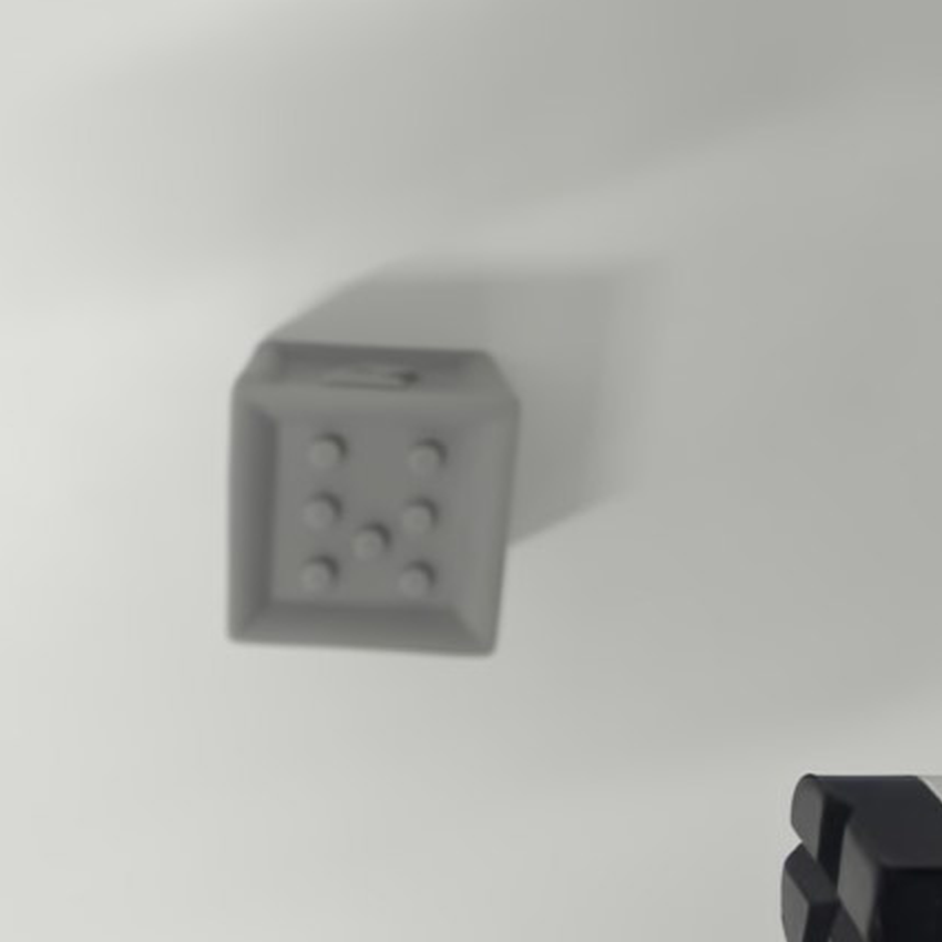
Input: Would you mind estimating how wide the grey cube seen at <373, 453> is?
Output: 5.4cm.
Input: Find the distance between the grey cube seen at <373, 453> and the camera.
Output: 21.8cm.
